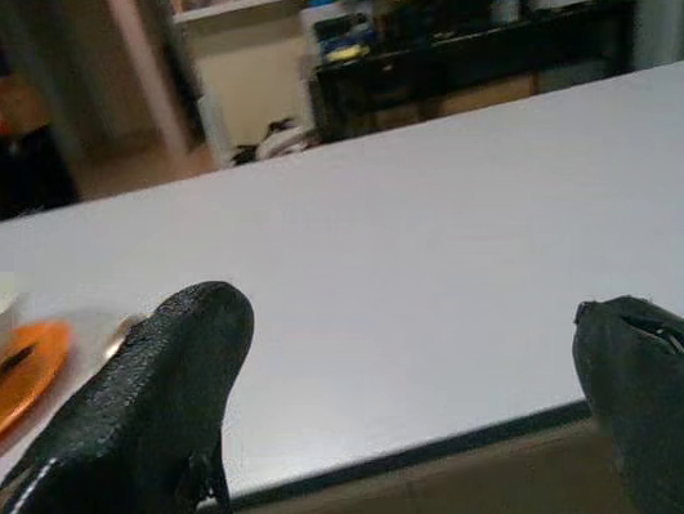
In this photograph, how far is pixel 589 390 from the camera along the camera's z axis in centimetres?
9.4

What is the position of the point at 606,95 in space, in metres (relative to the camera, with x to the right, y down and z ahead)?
(0.435, -0.265, 0.843)

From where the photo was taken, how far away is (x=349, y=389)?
0.316 metres

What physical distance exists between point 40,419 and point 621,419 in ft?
1.194

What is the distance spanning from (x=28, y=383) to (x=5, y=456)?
7.0 centimetres

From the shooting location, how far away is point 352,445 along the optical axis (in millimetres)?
278

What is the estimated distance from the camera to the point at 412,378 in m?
0.312

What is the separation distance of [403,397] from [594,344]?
0.221 metres

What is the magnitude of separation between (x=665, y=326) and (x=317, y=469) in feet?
0.740

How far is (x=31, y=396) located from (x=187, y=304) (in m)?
0.331

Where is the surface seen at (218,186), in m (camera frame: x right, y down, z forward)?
(-0.193, -0.110, 0.834)

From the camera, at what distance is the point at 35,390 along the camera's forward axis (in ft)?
1.165

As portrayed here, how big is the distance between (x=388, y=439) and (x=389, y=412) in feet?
0.064

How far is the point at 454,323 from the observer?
349 millimetres

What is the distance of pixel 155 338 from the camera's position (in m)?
0.073

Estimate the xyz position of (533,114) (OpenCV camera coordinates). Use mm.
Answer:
(308, -230, 830)

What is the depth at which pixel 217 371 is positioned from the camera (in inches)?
3.29

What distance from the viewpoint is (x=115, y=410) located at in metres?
0.061
